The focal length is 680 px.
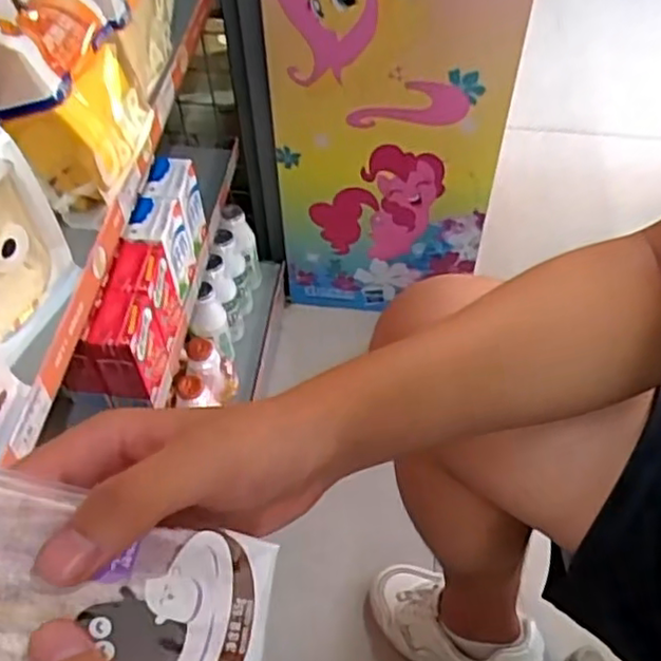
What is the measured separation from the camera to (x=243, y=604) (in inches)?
9.15

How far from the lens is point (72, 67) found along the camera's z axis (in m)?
0.537

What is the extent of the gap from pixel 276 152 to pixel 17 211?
0.567 meters

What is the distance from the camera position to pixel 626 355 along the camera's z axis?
36.0 centimetres

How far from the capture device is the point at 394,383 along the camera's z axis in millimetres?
312

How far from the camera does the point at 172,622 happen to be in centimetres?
22.1

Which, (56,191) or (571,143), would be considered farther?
(571,143)

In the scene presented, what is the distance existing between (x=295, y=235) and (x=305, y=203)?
0.224 ft

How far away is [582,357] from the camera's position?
356 millimetres

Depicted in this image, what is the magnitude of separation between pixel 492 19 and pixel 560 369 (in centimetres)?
60.3

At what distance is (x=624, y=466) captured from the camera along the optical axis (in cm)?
39.2

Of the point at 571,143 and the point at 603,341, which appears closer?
the point at 603,341

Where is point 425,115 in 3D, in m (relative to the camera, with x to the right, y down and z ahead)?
(0.128, -0.278, 0.934)

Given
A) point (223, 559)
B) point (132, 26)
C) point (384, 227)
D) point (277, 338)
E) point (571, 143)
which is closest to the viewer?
point (223, 559)

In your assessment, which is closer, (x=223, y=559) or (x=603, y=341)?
(x=223, y=559)

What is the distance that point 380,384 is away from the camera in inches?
12.20

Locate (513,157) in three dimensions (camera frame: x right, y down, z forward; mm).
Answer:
(390, -357, 1468)

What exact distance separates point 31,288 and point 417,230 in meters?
0.669

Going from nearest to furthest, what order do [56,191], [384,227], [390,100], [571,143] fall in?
[56,191]
[390,100]
[384,227]
[571,143]

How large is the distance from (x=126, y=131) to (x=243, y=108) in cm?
40.9

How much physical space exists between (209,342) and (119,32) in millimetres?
398

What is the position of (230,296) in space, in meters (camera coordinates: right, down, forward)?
(-0.138, -0.044, 0.989)

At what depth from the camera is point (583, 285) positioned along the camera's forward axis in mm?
363
